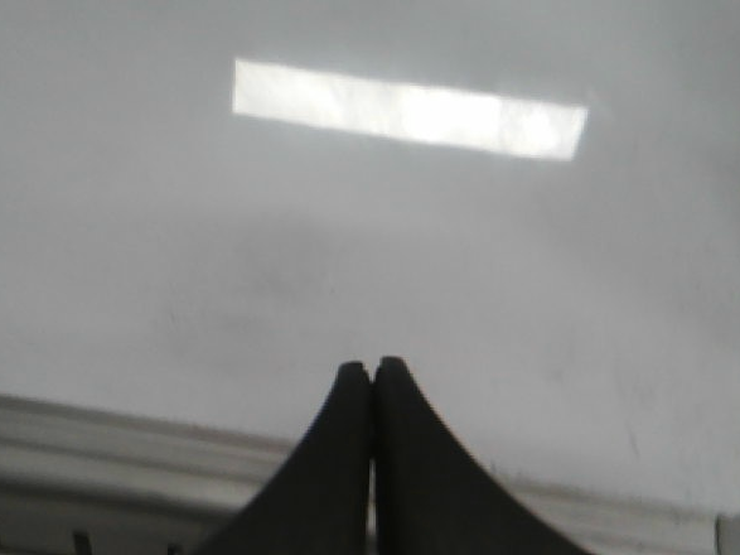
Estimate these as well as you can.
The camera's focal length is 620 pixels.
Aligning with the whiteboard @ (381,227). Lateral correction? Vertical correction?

Right: 0.3 cm and up: 0.8 cm.

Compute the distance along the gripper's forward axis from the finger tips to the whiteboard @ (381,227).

8.0 cm.

